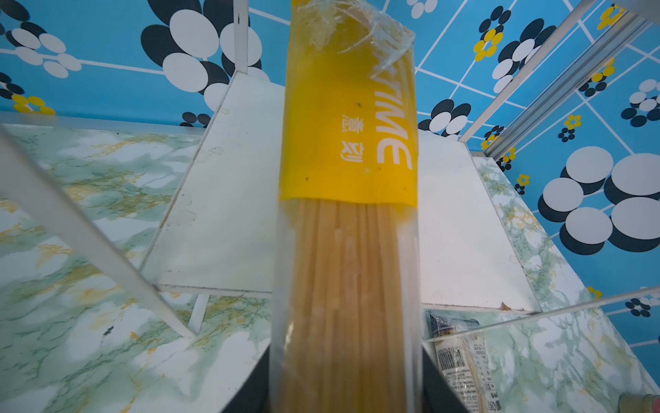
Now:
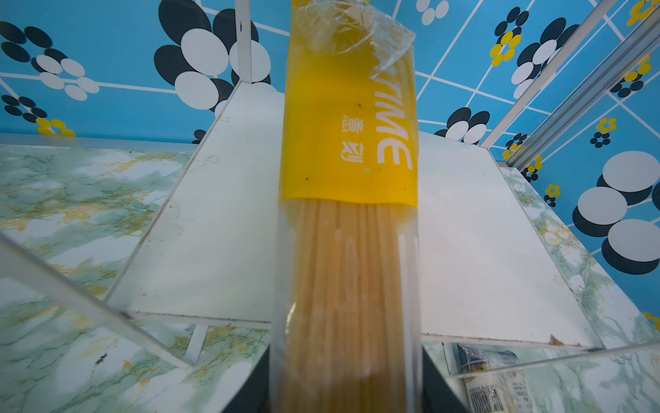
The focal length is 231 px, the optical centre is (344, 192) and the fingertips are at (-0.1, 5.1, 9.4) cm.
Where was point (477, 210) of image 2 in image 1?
[451, 199]
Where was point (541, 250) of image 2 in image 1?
[502, 234]
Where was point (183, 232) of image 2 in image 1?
[196, 217]
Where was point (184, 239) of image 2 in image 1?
[197, 224]
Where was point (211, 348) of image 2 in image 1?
[211, 320]
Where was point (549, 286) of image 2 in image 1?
[504, 264]
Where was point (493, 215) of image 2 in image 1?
[464, 204]
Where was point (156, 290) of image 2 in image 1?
[179, 267]
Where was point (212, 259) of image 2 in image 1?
[224, 241]
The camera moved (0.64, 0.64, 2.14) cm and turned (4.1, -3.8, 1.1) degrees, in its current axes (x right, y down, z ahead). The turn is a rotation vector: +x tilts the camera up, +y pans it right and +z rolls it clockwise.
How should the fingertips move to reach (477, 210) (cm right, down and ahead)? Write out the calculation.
In image 1: (451, 199)
Lens distortion: small
Without the rotation = (451, 199) rotated by (-4.1, 3.8, -1.1) degrees = (471, 214)
Disparity in x = 471 - 477 = -6 px, too small to triangulate
Depth by eye ≈ 20.7 cm
Right of the camera = (x - centre x) × depth / focal length = (477 - 344) × 20.7 / 231 = 11.9 cm
Down from the camera = (y - centre y) × depth / focal length = (210 - 192) × 20.7 / 231 = 1.6 cm
From the fingertips = (right, down, depth) - fingertips = (11.9, 1.6, 20.7) - (-0.1, 5.1, 9.4) = (12.0, -3.5, 11.3) cm
Between the fingers? no
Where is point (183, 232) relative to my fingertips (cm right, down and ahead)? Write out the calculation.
In image 1: (196, 217)
Lens distortion: small
Without the rotation = (196, 217) rotated by (-4.1, 3.8, -1.1) degrees = (216, 235)
Disparity in x = 216 - 183 = 33 px
Pixels from centre = 216 - 344 = -128 px
Depth = (focal length × move right - pixels from centre × move ahead) / disparity = (231 × 0.64 - (-128) × 2.14) / 33 = (147.84 - (-273.92)) / 33 = 421.76 / 33 = 12.8 cm
Right of the camera = (x - centre x) × depth / focal length = (183 - 344) × 12.8 / 231 = -8.9 cm
Down from the camera = (y - centre y) × depth / focal length = (232 - 192) × 12.8 / 231 = 2.2 cm
From the fingertips = (right, down, depth) - fingertips = (-8.9, 2.2, 12.8) - (-0.1, 5.1, 9.4) = (-8.8, -2.9, 3.4) cm
Between the fingers? no
